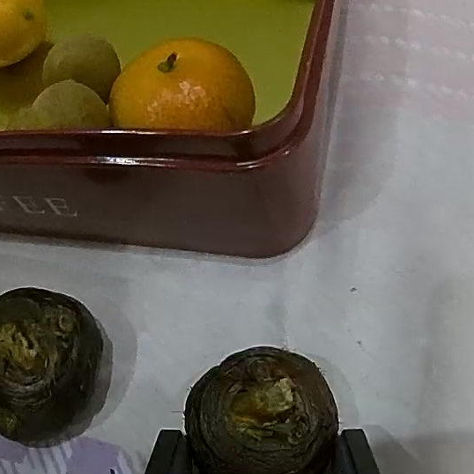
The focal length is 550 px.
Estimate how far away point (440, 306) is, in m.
0.137
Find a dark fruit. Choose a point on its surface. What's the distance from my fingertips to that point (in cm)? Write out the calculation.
Where the fingertips would meet: pixel (264, 460), depth ≈ 12.9 cm
Dark fruit: pixel (260, 417), depth ≈ 11.0 cm
Ahead = object depth - fingertip depth = 11.0 - 12.9 = -1.9 cm
Right of the fingertips ≈ -0.1 cm
Down from the fingertips ≈ -1.5 cm
Total distance = √(ahead² + right² + down²) = √((-1.9)² + (-0.1)² + (-1.5)²) = 2.4 cm
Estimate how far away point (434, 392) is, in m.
0.130
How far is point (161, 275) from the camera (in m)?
0.148
